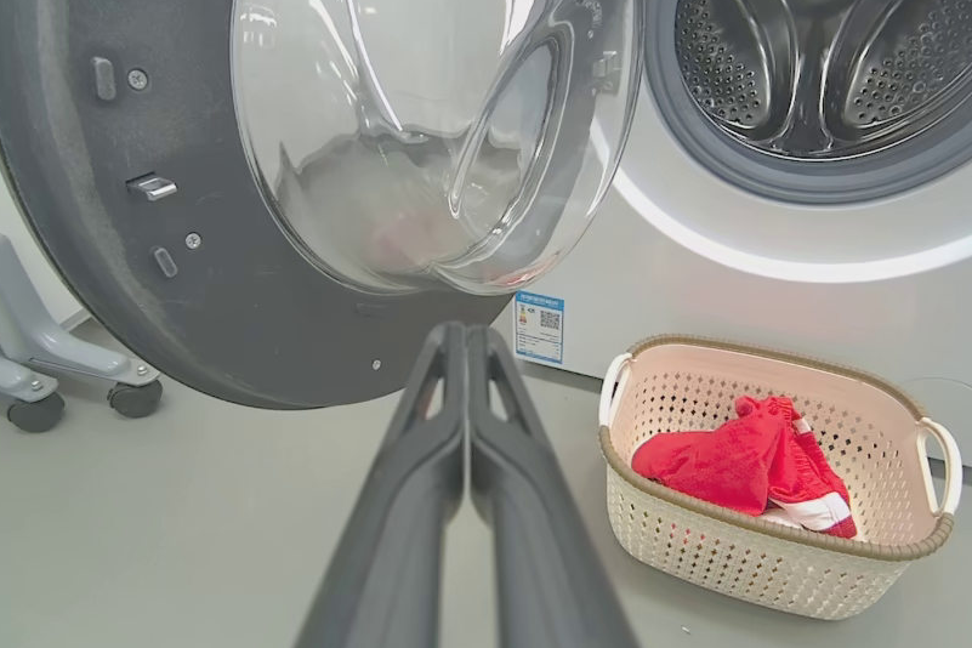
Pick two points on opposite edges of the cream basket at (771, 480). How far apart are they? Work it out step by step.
True span ≈ 23.4 cm
Endpoints: (744, 598), (801, 358)
Apparent span = sqrt((801 - 744)^2 + (598 - 358)^2) = 247 px
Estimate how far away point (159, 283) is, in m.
0.263
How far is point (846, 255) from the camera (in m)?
0.562
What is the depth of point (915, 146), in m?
0.502
